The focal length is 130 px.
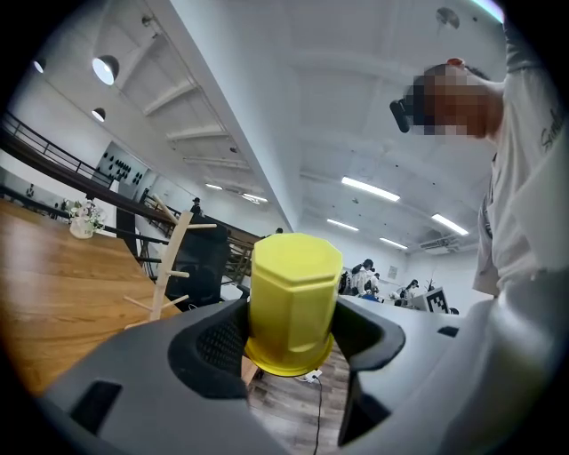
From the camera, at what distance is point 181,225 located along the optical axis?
0.212m

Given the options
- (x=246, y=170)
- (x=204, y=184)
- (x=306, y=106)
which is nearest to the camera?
(x=306, y=106)

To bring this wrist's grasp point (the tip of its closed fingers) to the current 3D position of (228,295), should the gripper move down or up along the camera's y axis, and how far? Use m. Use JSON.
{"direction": "down", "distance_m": 0.653}

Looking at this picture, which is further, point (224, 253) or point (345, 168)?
point (345, 168)

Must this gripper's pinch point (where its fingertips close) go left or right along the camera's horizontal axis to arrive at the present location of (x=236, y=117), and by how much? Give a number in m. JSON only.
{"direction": "left", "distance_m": 0.528}

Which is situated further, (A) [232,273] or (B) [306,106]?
(A) [232,273]

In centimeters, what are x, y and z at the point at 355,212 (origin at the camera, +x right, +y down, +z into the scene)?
(259.3, -62.5, 469.1)

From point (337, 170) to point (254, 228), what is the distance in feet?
13.520

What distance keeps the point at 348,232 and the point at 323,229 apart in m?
1.121

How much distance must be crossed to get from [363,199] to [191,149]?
6.679 meters

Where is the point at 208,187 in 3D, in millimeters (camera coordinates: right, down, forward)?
(-3746, -2016, 5829)

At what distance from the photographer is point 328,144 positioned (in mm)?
2667

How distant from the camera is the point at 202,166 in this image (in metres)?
5.156

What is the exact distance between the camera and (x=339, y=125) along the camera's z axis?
2.155 metres

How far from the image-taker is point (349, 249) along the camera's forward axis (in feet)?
18.004

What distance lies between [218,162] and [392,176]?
18.533ft

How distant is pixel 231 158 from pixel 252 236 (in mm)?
3303

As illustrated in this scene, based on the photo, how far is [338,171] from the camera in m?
3.325

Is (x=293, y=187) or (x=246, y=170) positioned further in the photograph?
(x=246, y=170)

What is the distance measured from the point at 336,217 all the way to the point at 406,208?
2747 mm

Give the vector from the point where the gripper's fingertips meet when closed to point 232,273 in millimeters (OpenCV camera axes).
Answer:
(-1205, 931, 2708)

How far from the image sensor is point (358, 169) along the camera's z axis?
9.696ft

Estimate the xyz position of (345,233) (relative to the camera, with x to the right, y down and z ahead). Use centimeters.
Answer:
(261.7, 16.8, 562.9)

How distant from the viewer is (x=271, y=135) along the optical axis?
1874 mm

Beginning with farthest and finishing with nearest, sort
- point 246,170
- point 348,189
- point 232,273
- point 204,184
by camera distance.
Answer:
1. point 204,184
2. point 246,170
3. point 348,189
4. point 232,273

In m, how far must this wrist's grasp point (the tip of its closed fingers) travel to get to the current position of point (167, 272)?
0.249

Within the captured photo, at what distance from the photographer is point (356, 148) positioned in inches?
97.29
